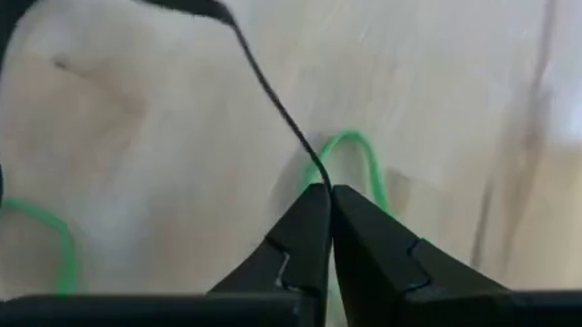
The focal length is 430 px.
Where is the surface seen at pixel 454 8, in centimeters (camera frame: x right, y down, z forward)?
(7.1, -6.7, 18.1)

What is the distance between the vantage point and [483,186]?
17.2 cm

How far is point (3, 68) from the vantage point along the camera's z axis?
13.4 centimetres

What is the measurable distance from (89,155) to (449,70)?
14.0 centimetres

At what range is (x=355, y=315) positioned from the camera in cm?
8.9

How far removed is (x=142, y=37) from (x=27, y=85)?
0.039 m

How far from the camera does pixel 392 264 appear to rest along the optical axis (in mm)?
69

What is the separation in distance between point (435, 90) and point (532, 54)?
0.183 feet

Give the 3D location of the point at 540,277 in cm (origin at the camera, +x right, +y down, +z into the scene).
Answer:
(10.0, 4.5, 17.3)

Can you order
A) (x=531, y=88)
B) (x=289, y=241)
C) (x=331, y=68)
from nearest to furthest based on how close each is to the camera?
(x=289, y=241) → (x=331, y=68) → (x=531, y=88)

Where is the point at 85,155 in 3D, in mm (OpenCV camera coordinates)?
(-65, -3, 137)

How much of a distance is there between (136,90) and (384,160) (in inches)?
3.61

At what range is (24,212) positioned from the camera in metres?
0.130

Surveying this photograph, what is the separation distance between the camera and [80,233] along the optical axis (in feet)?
0.437

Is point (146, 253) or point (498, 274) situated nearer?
point (146, 253)

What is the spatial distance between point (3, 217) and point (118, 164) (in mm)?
35

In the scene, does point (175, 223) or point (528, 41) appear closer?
point (175, 223)

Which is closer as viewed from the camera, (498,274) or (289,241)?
(289,241)

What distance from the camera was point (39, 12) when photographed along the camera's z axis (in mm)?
138

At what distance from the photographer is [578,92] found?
19.3 centimetres

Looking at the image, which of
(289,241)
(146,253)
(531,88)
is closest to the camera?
(289,241)

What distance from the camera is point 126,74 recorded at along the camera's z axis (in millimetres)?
143
